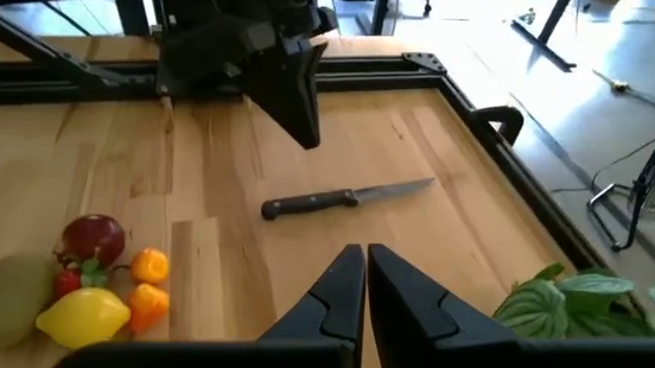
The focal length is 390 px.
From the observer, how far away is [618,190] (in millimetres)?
1805

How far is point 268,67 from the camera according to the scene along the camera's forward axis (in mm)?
260

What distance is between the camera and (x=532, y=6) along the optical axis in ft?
11.256

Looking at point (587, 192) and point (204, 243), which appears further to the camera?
point (587, 192)

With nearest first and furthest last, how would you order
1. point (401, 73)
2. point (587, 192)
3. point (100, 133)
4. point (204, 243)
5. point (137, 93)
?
1. point (204, 243)
2. point (100, 133)
3. point (137, 93)
4. point (401, 73)
5. point (587, 192)

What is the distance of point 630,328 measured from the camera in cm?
25.6

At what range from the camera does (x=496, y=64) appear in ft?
8.606

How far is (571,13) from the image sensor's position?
3.442 metres

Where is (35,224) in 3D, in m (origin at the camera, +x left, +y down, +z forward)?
(0.280, 0.039, 0.367)

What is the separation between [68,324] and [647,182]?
1.848m

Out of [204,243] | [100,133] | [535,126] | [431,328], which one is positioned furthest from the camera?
[535,126]

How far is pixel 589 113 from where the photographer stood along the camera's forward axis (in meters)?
2.311

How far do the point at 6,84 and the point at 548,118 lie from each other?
245.4cm

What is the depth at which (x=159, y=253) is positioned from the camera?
0.337 metres

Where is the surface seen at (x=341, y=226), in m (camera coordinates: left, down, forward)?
(-0.015, 0.045, 0.408)

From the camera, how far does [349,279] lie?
7.9 cm

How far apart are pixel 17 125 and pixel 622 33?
13.896ft

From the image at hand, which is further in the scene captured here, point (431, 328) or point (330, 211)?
point (330, 211)

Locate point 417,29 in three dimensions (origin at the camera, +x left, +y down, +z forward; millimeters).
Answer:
(-672, -1159, 2875)

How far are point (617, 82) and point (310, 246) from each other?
10.115 feet

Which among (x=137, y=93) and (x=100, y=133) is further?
(x=137, y=93)

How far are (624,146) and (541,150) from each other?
0.547 metres

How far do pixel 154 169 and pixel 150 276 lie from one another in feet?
0.505
